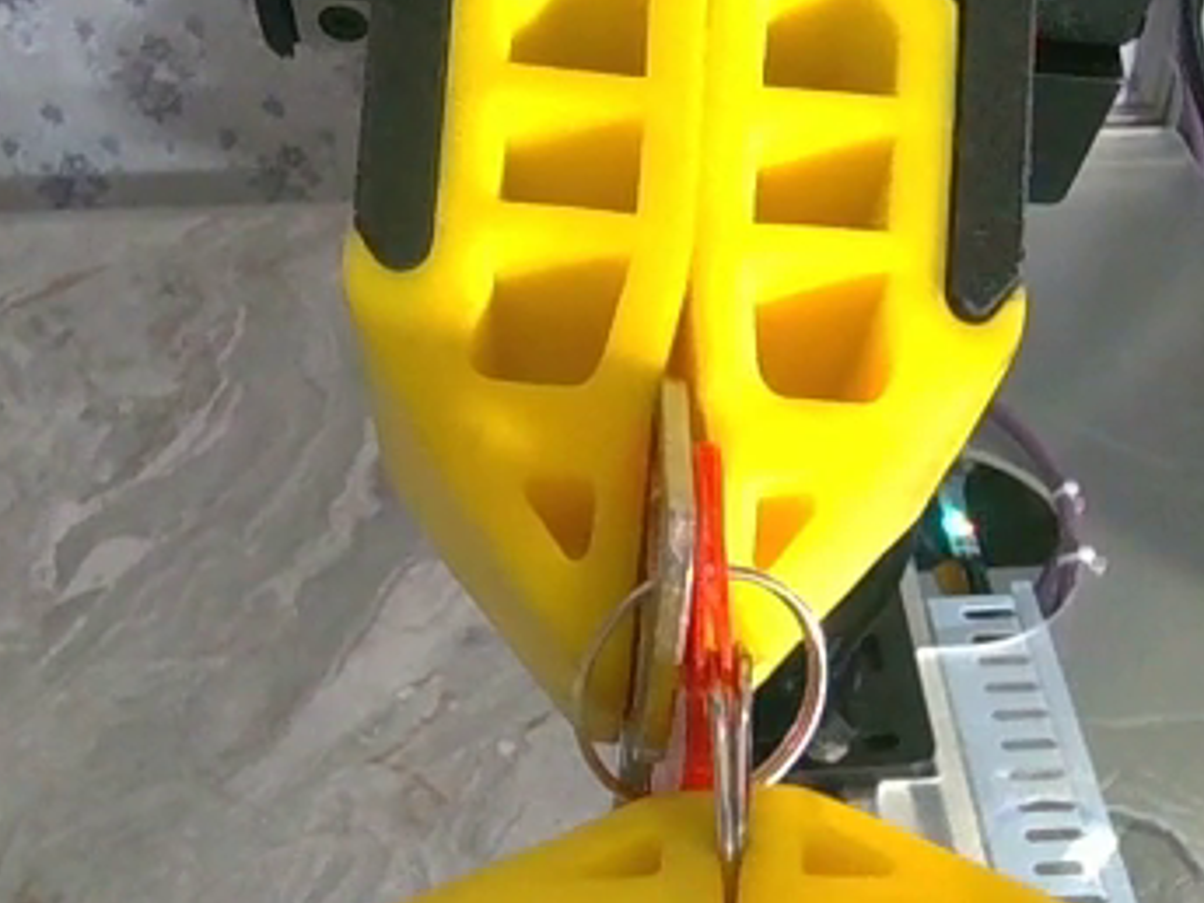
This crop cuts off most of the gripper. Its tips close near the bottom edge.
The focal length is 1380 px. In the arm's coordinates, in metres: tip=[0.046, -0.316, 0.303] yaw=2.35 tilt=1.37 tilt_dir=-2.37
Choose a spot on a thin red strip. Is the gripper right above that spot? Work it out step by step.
Thin red strip: pixel (701, 691)
Going straight down, the gripper lands: below the picture
Error right in the picture ≈ -0.001 m
Error up in the picture ≈ 0.008 m
Picture right, in the arm's axes = (cos(yaw), sin(yaw)) = (cos(2.35), sin(2.35)) = (-0.703, 0.711)
Picture up, in the arm's axes = (-sin(yaw), cos(yaw)) = (-0.711, -0.703)
Move = error right * picture right + error up * picture up = -0.001 * (-0.703, 0.711) + 0.008 * (-0.711, -0.703) = (-0.005, -0.006) m
Target = tip + move = (0.046, -0.316) + (-0.005, -0.006) = (0.041, -0.322) m
Distance to move = sqrt((-0.005)^2 + (-0.006)^2) = 0.008 m
Lined up (within 0.02 m)? 0.008 < 0.02, so yes
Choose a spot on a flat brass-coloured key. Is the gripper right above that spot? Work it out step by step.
Flat brass-coloured key: pixel (673, 533)
Going straight down, the gripper lands: below the picture
Error right in the picture ≈ -0.003 m
Error up in the picture ≈ 0.016 m
Picture right, in the arm's axes = (cos(yaw), sin(yaw)) = (cos(2.35), sin(2.35)) = (-0.703, 0.711)
Picture up, in the arm's axes = (-sin(yaw), cos(yaw)) = (-0.711, -0.703)
Move = error right * picture right + error up * picture up = -0.003 * (-0.703, 0.711) + 0.016 * (-0.711, -0.703) = (-0.009, -0.013) m
Target = tip + move = (0.046, -0.316) + (-0.009, -0.013) = (0.037, -0.329) m
Distance to move = sqrt((-0.009)^2 + (-0.013)^2) = 0.016 m
Lined up (within 0.02 m)? 0.016 < 0.02, so yes
